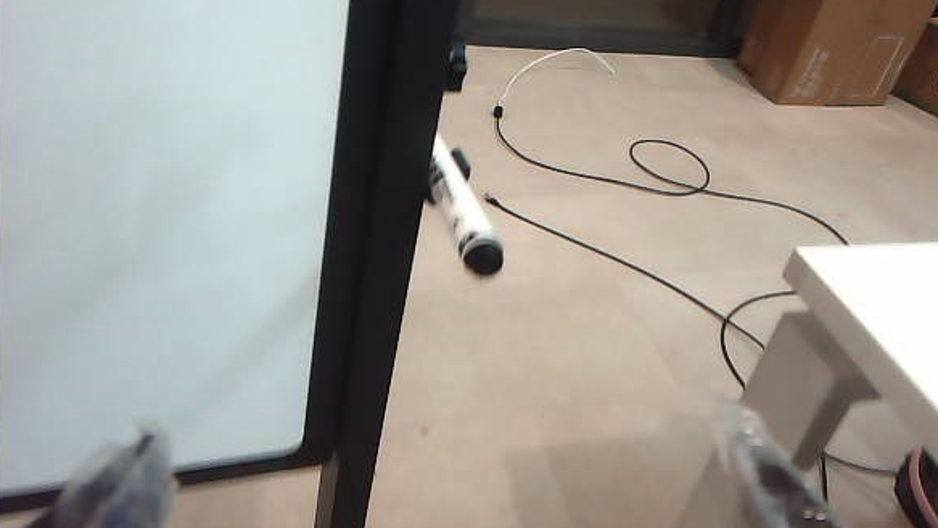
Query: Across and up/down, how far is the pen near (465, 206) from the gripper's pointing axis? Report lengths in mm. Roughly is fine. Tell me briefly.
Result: It's 13mm left and 80mm down.
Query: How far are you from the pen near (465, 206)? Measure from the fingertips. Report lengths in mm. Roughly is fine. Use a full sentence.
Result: The separation between the fingertips and the pen near (465, 206) measures 185mm.
